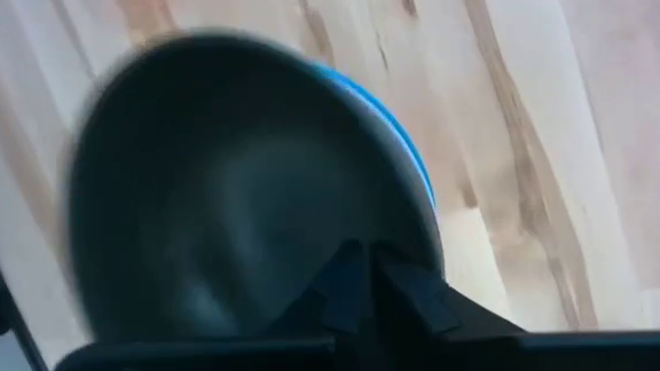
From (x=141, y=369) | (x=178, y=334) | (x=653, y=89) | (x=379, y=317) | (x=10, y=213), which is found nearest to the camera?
(x=141, y=369)

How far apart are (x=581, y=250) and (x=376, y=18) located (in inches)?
8.75

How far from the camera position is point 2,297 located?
0.380 meters

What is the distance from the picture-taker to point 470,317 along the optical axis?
0.064 meters

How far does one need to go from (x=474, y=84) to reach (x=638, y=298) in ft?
0.638

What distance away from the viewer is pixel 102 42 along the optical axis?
31.3cm

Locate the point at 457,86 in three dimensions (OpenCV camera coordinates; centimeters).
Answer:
(9.0, -7.0, 26.2)

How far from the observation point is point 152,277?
16.7 cm

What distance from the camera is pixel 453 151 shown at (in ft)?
0.886

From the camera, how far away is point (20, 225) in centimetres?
36.2

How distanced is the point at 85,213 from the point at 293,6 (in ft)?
0.666

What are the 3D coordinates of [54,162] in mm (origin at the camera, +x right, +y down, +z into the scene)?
(-249, -21, 342)

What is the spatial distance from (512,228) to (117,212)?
0.251 metres

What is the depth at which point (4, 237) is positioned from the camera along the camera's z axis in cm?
36.9

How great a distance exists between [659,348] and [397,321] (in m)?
0.050

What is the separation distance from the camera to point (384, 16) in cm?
26.5

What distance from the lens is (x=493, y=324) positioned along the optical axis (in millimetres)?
62

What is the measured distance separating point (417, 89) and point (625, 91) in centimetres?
13.5

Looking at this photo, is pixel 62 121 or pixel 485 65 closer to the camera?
pixel 485 65

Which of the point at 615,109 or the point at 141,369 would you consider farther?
the point at 615,109

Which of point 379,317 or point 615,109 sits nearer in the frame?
point 379,317

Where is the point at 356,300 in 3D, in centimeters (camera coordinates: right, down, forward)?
(0.5, 2.2, 7.0)

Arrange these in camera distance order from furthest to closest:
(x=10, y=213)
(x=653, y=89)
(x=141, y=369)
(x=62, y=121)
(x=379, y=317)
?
(x=10, y=213), (x=62, y=121), (x=653, y=89), (x=379, y=317), (x=141, y=369)
